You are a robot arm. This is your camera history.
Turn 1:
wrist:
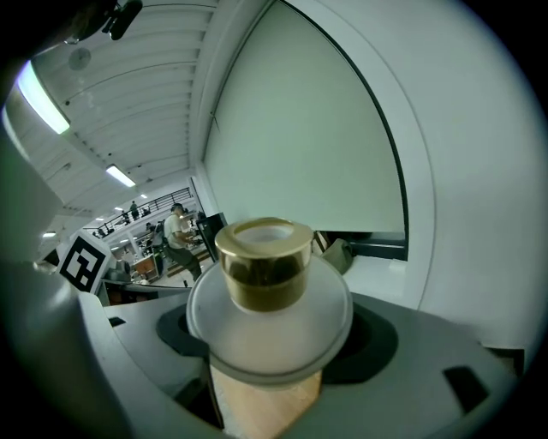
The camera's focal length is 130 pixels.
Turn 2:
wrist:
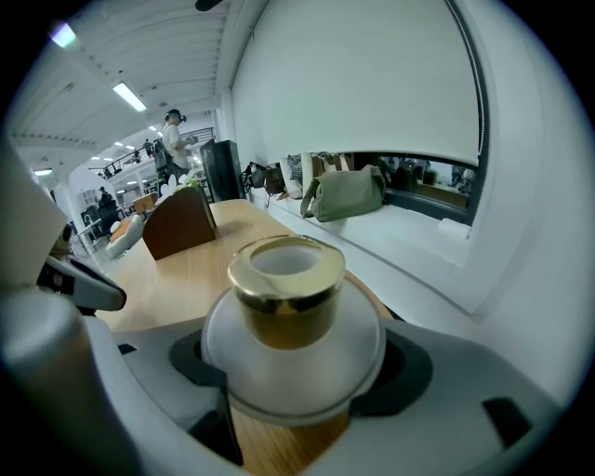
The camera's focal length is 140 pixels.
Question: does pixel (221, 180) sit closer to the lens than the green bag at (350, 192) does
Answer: no

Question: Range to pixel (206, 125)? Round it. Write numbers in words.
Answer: one hundred fifty inches

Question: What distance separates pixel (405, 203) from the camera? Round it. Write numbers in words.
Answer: twenty-two inches

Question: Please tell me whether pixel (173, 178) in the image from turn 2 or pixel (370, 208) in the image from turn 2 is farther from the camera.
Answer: pixel (370, 208) in the image from turn 2

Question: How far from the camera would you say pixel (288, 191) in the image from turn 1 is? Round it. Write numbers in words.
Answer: forty-two inches

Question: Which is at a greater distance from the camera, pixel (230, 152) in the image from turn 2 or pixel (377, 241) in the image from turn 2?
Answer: pixel (230, 152) in the image from turn 2

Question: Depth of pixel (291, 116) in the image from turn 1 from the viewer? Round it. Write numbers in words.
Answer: twenty-nine inches

